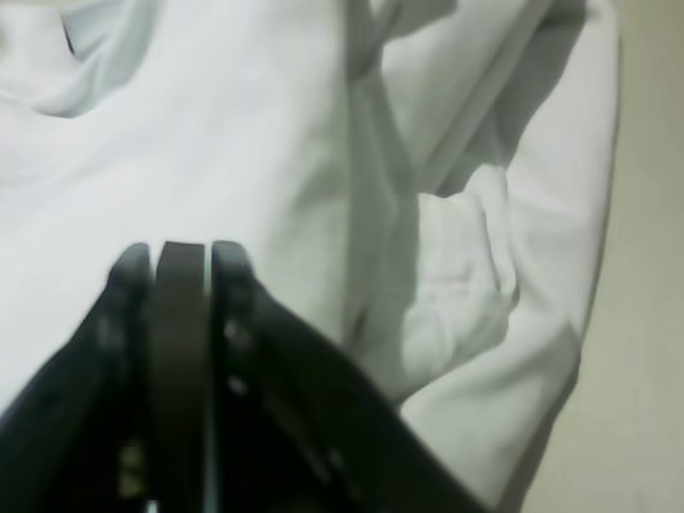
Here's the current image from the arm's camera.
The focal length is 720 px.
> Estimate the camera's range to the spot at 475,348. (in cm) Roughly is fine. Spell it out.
Seventeen centimetres.
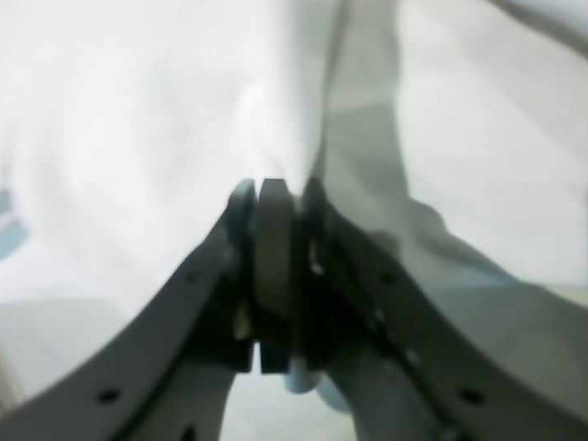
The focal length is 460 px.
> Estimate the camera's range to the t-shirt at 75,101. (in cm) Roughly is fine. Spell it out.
Twenty-two centimetres.
